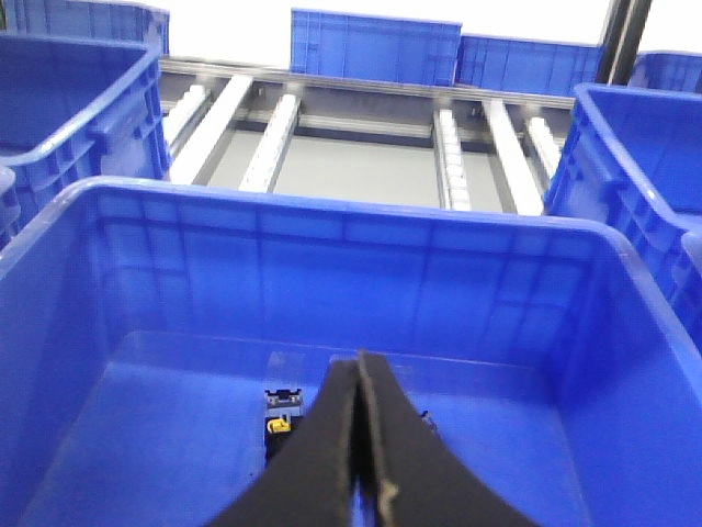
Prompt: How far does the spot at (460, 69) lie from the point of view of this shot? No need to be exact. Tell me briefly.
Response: Roughly 1739 mm.

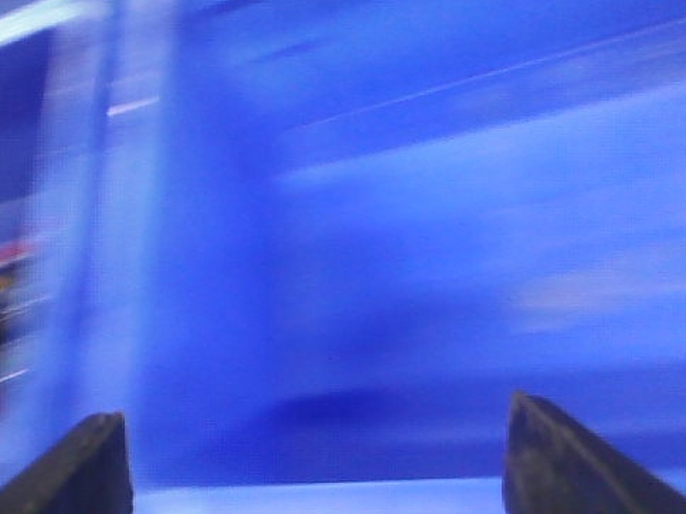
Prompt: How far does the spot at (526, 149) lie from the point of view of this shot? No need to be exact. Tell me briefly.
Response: Roughly 459 mm.

